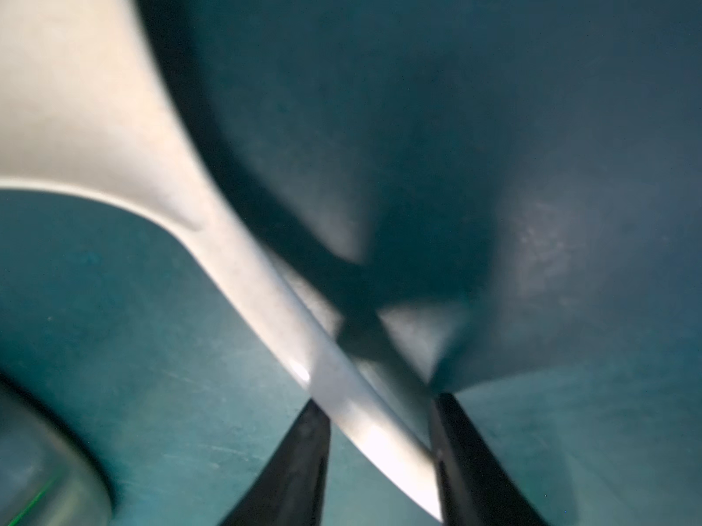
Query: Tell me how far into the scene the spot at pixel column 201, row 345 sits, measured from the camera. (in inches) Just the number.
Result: 4.3
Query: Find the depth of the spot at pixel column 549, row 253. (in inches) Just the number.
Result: 2.8
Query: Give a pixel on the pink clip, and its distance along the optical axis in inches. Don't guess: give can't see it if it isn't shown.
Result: can't see it
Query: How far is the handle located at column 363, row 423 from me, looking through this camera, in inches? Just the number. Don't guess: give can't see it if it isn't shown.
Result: 3.0
